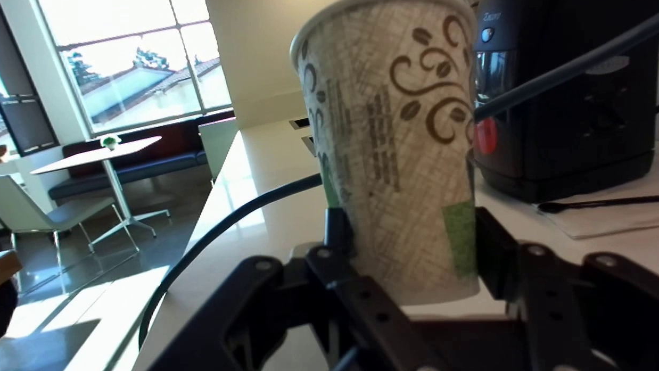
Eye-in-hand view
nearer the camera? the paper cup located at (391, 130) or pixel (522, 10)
the paper cup located at (391, 130)

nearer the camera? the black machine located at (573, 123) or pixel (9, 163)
the black machine located at (573, 123)

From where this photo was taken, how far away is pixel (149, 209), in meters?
roughly 3.264 m

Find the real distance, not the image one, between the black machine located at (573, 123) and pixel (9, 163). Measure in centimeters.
roughly 384.1 cm

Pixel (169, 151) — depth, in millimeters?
roughly 3702 mm

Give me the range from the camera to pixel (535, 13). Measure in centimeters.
roughly 32.5 cm

